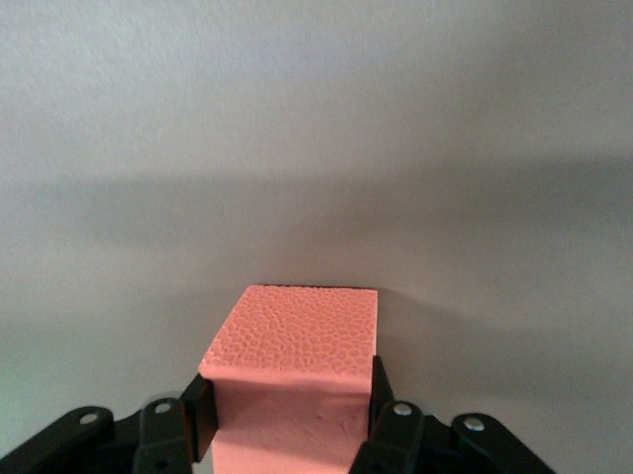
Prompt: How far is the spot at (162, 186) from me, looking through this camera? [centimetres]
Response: 16.7

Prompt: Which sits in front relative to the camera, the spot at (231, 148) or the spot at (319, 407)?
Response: spot at (319, 407)

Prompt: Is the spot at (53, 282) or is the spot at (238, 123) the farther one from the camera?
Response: spot at (53, 282)

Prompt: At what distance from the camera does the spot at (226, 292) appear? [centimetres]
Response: 18.0

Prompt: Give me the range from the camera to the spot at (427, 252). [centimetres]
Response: 16.1

